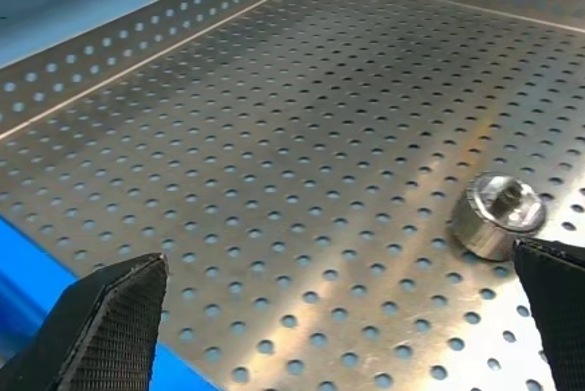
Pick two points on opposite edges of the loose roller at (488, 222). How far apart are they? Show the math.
Real span ≈ 4.6 cm
Edges: (463, 247), (527, 184)
Span in the image = √((527 - 463)² + (247 - 184)²) = 90 px
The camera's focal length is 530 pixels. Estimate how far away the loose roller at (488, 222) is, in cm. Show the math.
Depth = focal length · real span / span in the image = 530 · 4.6 / 90 = 27.1 cm
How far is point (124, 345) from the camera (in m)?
0.083
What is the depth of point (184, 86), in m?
0.407
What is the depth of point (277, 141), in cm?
34.7
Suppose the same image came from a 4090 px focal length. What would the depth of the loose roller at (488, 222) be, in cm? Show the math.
Depth = focal length · real span / span in the image = 4090 · 4.6 / 90 = 209.0 cm
